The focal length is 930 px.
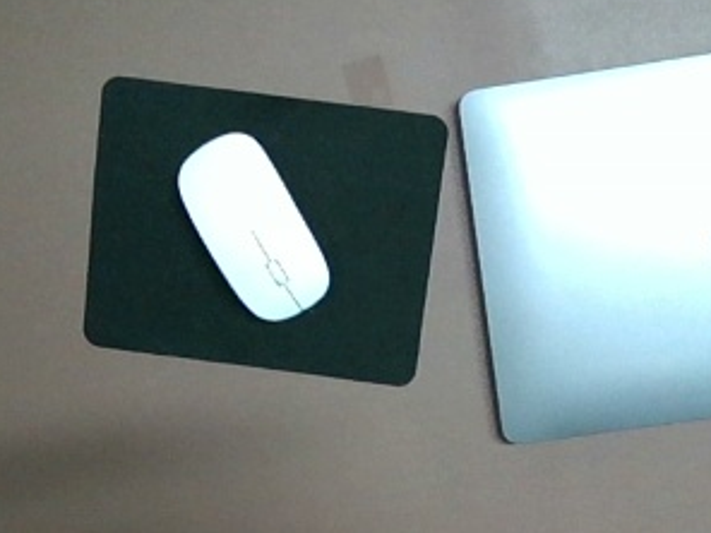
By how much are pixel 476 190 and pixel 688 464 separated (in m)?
0.213

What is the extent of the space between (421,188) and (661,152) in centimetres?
14.1

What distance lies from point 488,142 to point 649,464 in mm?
219

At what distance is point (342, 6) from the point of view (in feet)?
1.855

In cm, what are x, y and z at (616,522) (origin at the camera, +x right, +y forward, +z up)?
(16.3, 56.3, -16.0)

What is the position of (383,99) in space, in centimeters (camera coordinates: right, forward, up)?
(1.7, 56.5, 9.6)

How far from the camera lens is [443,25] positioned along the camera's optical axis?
562mm

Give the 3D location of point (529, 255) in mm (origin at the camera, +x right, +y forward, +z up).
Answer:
(103, 554, 5)

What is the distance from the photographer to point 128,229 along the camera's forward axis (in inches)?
22.73

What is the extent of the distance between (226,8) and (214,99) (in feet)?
0.172

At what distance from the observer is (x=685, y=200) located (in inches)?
21.55

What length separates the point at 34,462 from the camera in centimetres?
58.6

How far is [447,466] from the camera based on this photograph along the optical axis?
56.9cm

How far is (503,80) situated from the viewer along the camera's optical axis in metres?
0.560

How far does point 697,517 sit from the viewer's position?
1.836 ft

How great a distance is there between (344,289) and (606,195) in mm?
164

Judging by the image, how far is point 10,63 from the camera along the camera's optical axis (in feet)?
1.900

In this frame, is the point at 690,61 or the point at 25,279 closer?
the point at 690,61

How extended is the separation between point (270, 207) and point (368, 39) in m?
0.114
